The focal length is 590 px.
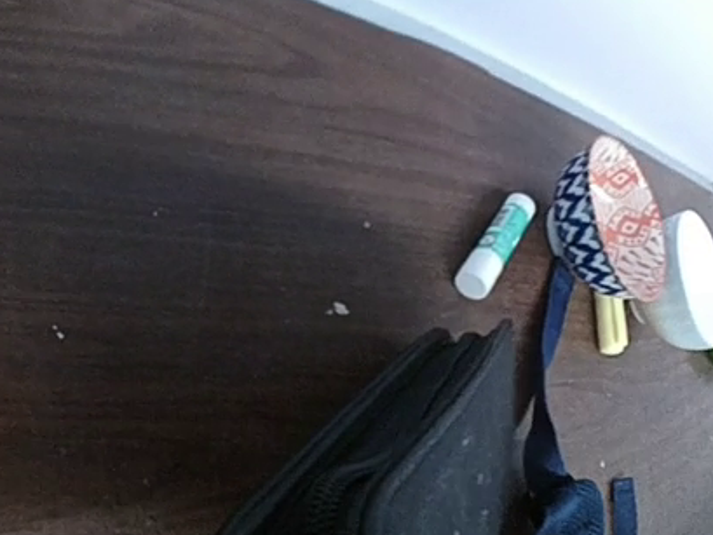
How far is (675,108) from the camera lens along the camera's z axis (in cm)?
53.4

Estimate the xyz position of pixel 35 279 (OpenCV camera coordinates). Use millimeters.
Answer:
(-116, 4, 191)

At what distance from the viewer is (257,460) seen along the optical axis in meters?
0.23

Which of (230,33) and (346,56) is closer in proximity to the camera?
(230,33)

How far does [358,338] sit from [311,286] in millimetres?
35

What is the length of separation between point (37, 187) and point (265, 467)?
0.473 ft

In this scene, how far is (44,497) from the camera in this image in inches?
6.86

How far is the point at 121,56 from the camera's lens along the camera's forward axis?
232 mm

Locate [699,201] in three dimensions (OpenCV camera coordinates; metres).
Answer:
(0.471, -0.092, 0.711)

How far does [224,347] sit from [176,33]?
14.7cm

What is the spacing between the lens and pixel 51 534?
0.17 m

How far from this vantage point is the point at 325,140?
0.29 meters

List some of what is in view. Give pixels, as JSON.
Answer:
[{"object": "black zip case", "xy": [426, 481]}]

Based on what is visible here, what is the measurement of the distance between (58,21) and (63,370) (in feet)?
0.48

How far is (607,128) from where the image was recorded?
1.782 ft

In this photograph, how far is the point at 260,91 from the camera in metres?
0.28

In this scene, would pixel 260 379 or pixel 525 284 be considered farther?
pixel 525 284

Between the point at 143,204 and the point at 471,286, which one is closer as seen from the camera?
the point at 143,204
